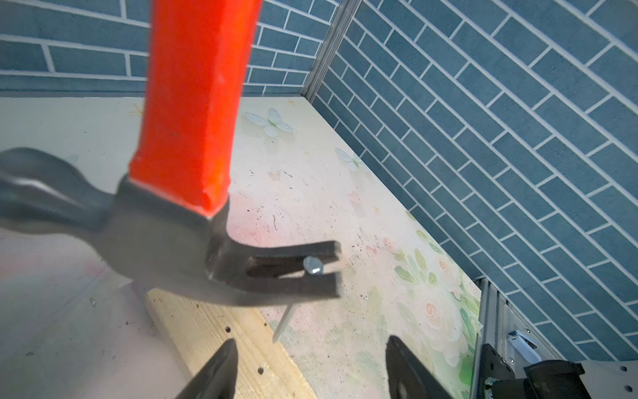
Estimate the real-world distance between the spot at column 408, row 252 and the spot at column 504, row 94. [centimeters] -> 36.0
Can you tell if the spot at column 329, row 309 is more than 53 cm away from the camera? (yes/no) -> No
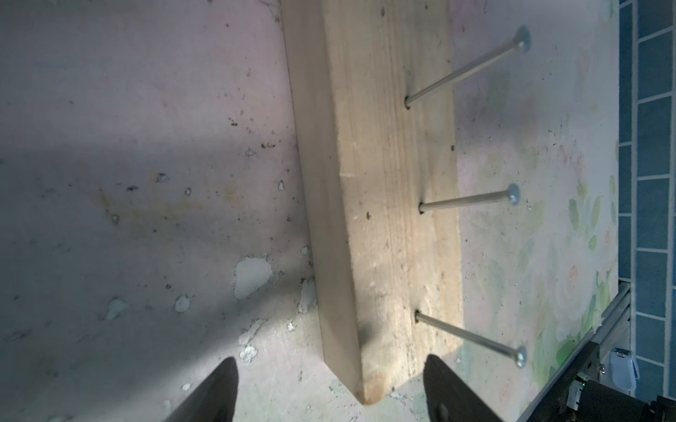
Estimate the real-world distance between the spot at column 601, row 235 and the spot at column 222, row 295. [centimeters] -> 55.6
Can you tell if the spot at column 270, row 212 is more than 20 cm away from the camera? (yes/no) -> No
